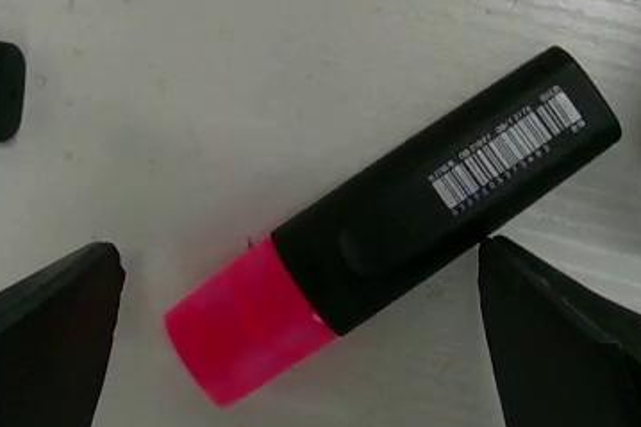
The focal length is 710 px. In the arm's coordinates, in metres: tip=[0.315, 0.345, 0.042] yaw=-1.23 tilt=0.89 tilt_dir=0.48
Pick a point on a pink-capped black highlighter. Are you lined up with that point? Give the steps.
Pink-capped black highlighter: pixel (424, 202)
Spot straight below the gripper: (298, 253)
Error right in the picture ≈ 0.026 m
Error up in the picture ≈ 0.011 m
Picture right, in the arm's axes = (cos(yaw), sin(yaw)) = (cos(-1.23), sin(-1.23)) = (0.334, -0.942)
Picture up, in the arm's axes = (-sin(yaw), cos(yaw)) = (0.942, 0.334)
Move = error right × picture right + error up × picture up = 0.026 × (0.334, -0.942) + 0.011 × (0.942, 0.334) = (0.019, -0.021) m
New position = tip + move = (0.315, 0.345) + (0.019, -0.021) = (0.334, 0.324) m
Length of the move = √(0.019² + (-0.021)²) = 0.028 m
Lined up (within 0.02 m)? 0.028 ≥ 0.02, so no
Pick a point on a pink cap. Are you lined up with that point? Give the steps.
Pink cap: pixel (245, 326)
Spot straight below the gripper: (298, 253)
Error right in the picture ≈ -0.011 m
Error up in the picture ≈ -0.015 m
Picture right, in the arm's axes = (cos(yaw), sin(yaw)) = (cos(-1.23), sin(-1.23)) = (0.334, -0.942)
Picture up, in the arm's axes = (-sin(yaw), cos(yaw)) = (0.942, 0.334)
Move = error right × picture right + error up × picture up = -0.011 × (0.334, -0.942) + (-0.015) × (0.942, 0.334) = (-0.018, 0.005) m
New position = tip + move = (0.315, 0.345) + (-0.018, 0.005) = (0.297, 0.350) m
Length of the move = √((-0.018)² + 0.005²) = 0.019 m
Lined up (within 0.02 m)? 0.019 < 0.02, so yes
